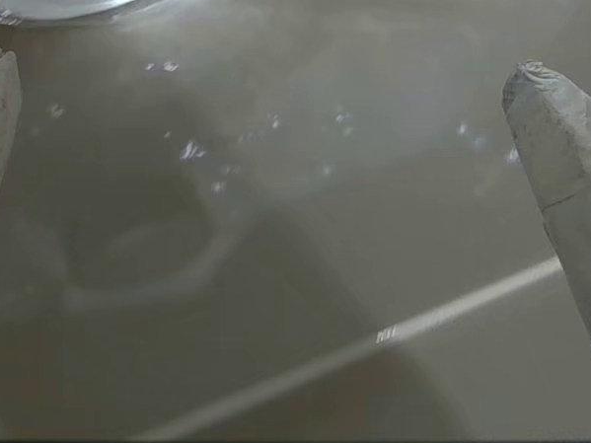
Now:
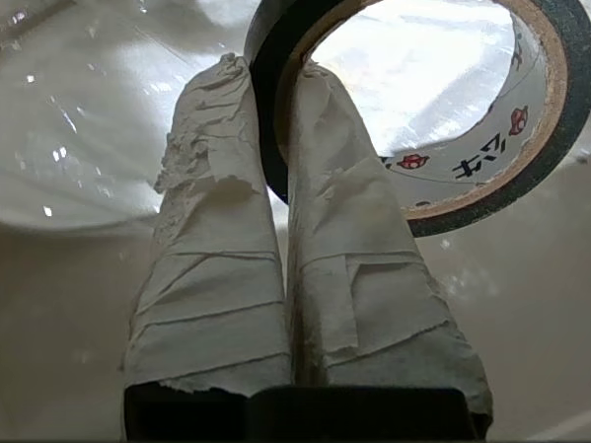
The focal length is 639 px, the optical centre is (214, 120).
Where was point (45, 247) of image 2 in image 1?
[69, 43]
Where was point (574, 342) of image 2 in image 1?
out of view
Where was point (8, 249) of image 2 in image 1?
[26, 46]
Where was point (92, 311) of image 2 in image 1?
[128, 104]
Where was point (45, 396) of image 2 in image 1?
[83, 190]
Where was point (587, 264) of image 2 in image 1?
out of view
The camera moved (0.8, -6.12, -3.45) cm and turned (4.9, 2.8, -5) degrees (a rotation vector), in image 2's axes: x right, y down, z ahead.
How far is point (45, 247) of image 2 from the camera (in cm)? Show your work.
Match in image 1: (69, 43)
Lens distortion: small
Corrected for the turn = (69, 43) rotated by (-4.9, -2.8, 5) degrees = (42, 84)
Parallax in y = 84 - 247 = -163 px
Pixels from centre = 84 - 120 = -36 px
Depth = (focal length * move down - pixels from centre * move ahead) / parallax = (639 * (-6.12) - (-36) * (-3.45)) / (-163) = (-3910.68 - 124.2) / (-163) = -4034.88 / (-163) = 24.8 cm
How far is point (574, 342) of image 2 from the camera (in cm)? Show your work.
Match in image 1: out of view, so can't triangulate
Depth by eye: about 26.7 cm
